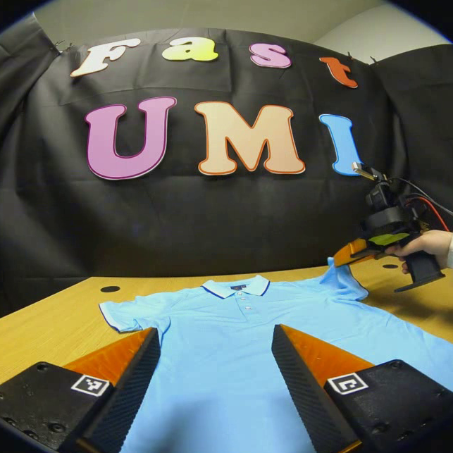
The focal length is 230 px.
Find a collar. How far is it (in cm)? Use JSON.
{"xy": [256, 284], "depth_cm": 48.3}
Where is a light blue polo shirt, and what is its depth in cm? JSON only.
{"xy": [218, 337], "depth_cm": 26.9}
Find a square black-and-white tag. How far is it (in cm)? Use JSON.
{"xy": [90, 385], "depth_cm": 6.0}
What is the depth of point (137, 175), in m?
0.62
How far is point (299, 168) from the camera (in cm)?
64.7
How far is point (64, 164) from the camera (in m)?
0.59
